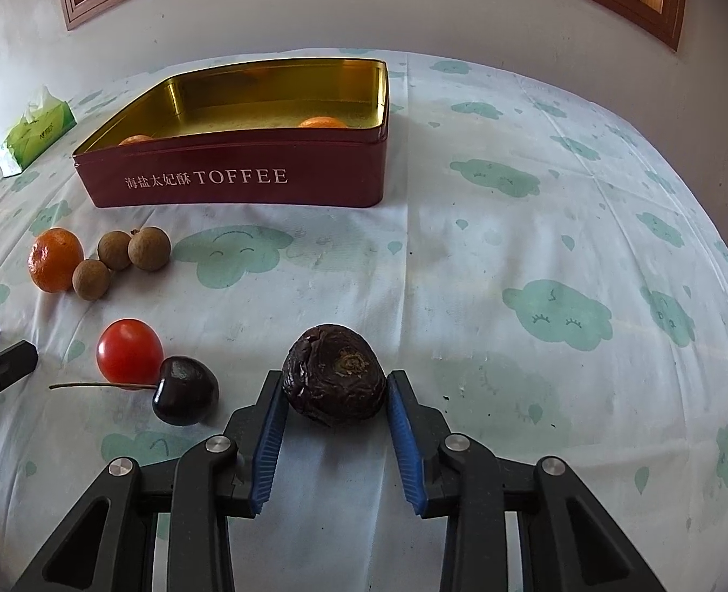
<question>how far away is the wrinkled dark fruit at (x=333, y=374) from pixel (x=287, y=537)
A. 2.5 inches
B. 0.6 inches
C. 1.6 inches
D. 1.0 inches</question>
<answer>A</answer>
<question>I'm wondering how far pixel (x=142, y=362) is from pixel (x=158, y=95).
A. 7.5 inches
B. 12.0 inches</question>
<answer>B</answer>
<question>Depth-wise, pixel (x=567, y=340) or the wrinkled dark fruit at (x=333, y=374): which comes first?
A. the wrinkled dark fruit at (x=333, y=374)
B. pixel (x=567, y=340)</question>
<answer>A</answer>
<question>Pixel (x=262, y=78) vs pixel (x=142, y=362): is the first one nearer the camera?
A. No
B. Yes</question>
<answer>A</answer>
<question>Work out how far pixel (x=408, y=94) is from the camera's viewpoint.
A. 7.4 inches
B. 21.5 inches
C. 12.6 inches</question>
<answer>C</answer>
